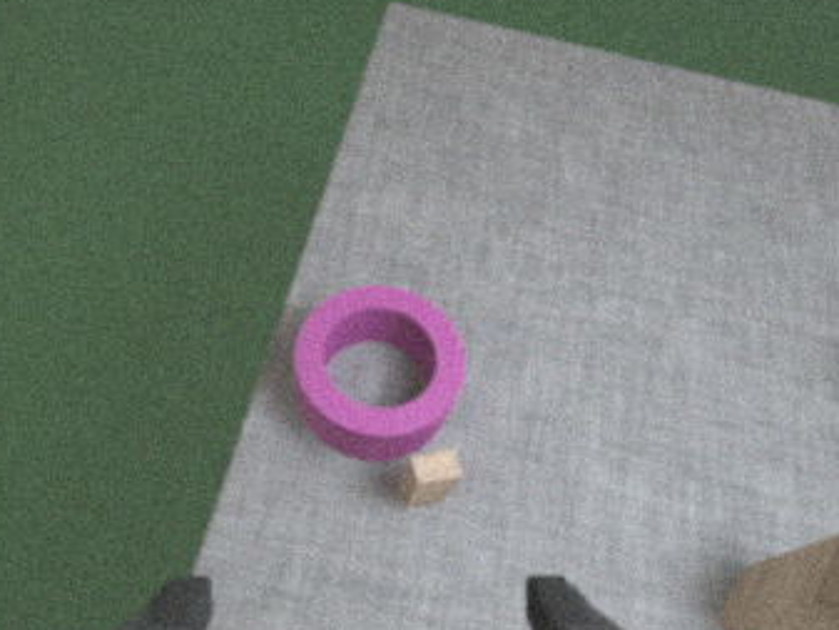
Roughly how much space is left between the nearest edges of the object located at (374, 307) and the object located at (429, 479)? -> Roughly 0.7 inches.
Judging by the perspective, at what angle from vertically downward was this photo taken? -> Roughly 34 degrees.
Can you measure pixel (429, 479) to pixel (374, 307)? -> Roughly 5.1 inches.
